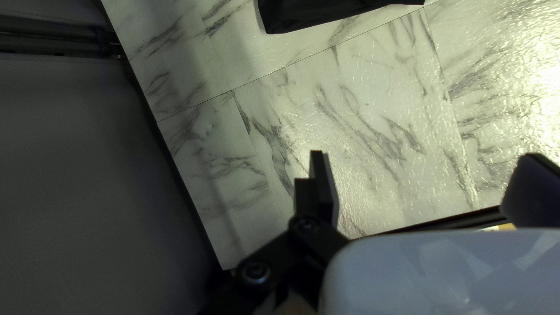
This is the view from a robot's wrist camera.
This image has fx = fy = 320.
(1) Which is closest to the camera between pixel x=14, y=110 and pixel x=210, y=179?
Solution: pixel x=14, y=110
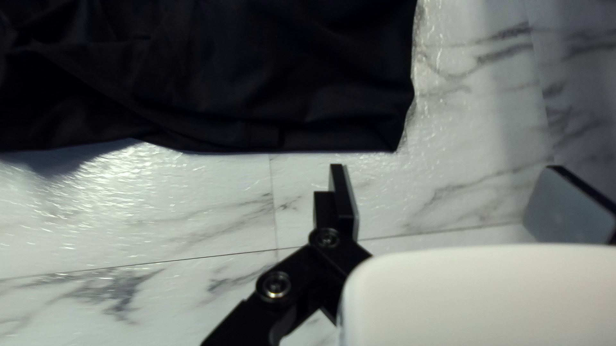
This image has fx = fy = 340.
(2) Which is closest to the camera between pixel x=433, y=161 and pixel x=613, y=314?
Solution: pixel x=613, y=314
